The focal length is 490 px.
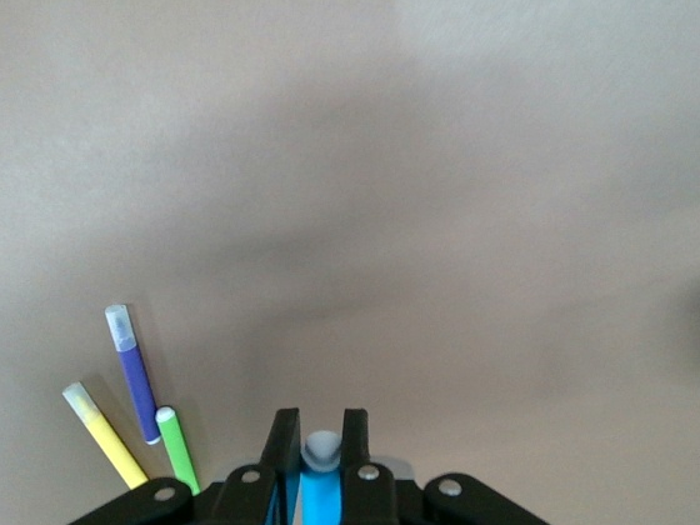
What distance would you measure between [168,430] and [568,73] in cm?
39.6

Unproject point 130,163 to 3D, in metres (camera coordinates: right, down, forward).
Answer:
(-0.150, -0.068, 0.329)

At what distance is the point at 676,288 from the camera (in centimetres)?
30.2

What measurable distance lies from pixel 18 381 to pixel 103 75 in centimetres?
29.3

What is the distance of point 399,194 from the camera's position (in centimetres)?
30.8

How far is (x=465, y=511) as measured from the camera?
3.95 inches

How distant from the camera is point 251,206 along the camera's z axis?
327 millimetres

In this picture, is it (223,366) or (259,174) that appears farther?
(223,366)

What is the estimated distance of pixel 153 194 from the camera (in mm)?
336

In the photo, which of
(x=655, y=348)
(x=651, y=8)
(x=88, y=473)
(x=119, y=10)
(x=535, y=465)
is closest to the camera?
(x=651, y=8)

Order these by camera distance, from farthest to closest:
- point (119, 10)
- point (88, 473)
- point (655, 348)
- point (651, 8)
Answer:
point (88, 473) → point (655, 348) → point (119, 10) → point (651, 8)

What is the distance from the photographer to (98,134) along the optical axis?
0.33 meters

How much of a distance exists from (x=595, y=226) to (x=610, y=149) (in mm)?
48

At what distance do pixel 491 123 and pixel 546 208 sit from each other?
0.06 metres

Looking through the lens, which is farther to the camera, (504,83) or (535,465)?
(535,465)

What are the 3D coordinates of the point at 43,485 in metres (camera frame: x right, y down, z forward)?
(-0.309, 0.224, 0.485)

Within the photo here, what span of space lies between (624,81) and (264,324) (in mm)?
279

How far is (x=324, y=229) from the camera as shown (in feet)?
1.07

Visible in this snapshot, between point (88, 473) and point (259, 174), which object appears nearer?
point (259, 174)

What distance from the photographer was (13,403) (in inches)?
17.46

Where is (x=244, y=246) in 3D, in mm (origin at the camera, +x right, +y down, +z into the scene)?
(-74, -11, 341)

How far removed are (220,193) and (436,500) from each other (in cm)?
26.5

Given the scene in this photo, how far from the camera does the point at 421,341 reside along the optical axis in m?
0.35
